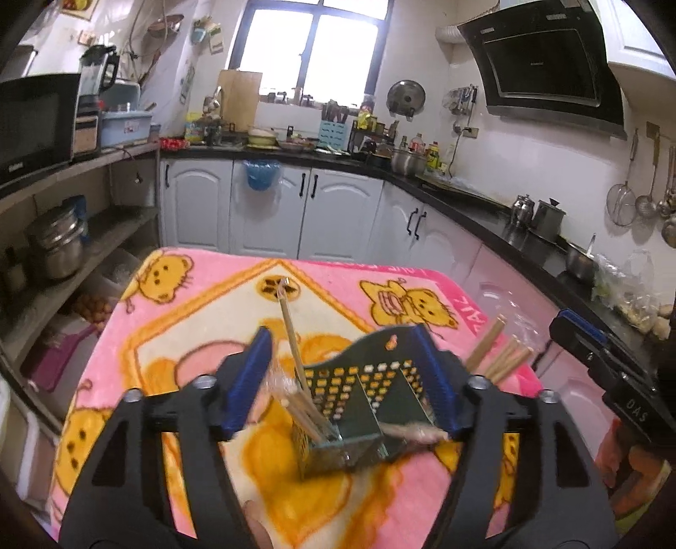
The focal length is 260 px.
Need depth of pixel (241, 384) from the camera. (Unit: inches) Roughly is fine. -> Roughly 3 inches.
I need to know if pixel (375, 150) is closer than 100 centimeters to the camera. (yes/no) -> No.
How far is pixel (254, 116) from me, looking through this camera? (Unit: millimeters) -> Roughly 1503 millimeters.
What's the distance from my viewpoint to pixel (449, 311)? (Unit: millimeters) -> Roughly 563 millimeters.
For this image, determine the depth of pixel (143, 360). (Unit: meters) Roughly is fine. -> Roughly 0.28 meters.
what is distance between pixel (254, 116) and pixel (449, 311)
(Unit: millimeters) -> Roughly 1696 millimeters.
